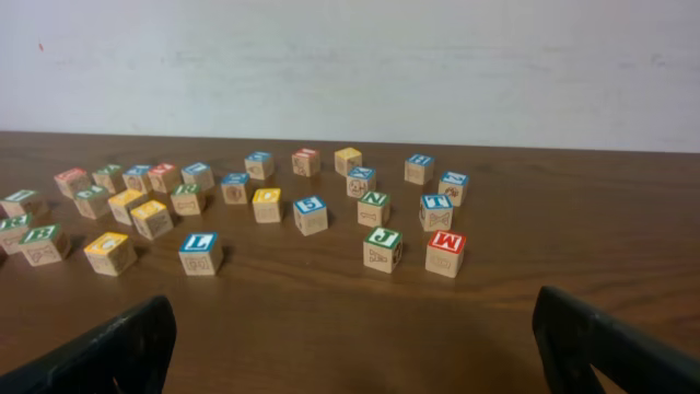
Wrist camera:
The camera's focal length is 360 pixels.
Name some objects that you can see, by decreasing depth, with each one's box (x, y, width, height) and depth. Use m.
1. wooden alphabet block: [244, 151, 31, 28], 0.507 m
2. wooden alphabet block: [335, 148, 27, 28], 0.504 m
3. wooden alphabet block: [93, 164, 33, 30], 0.490 m
4. wooden alphabet block: [55, 167, 36, 32], 0.482 m
5. wooden alphabet block: [405, 154, 29, 31], 0.480 m
6. wooden alphabet block: [347, 166, 29, 32], 0.454 m
7. wooden alphabet block: [221, 173, 32, 32], 0.453 m
8. wooden alphabet block: [171, 184, 35, 32], 0.436 m
9. wooden alphabet block: [0, 189, 49, 29], 0.436 m
10. wooden alphabet block: [439, 171, 30, 36], 0.433 m
11. wooden alphabet block: [108, 189, 41, 36], 0.418 m
12. wooden alphabet block: [253, 188, 30, 35], 0.418 m
13. wooden alphabet block: [358, 192, 32, 36], 0.398 m
14. wooden alphabet block: [293, 196, 35, 40], 0.391 m
15. wooden alphabet block: [419, 194, 34, 37], 0.389 m
16. wooden alphabet block: [19, 224, 51, 42], 0.366 m
17. wooden alphabet block: [84, 232, 53, 45], 0.346 m
18. wooden alphabet block: [179, 233, 44, 43], 0.339 m
19. wooden alphabet block: [363, 227, 39, 47], 0.335 m
20. wooden alphabet block: [425, 230, 41, 48], 0.328 m

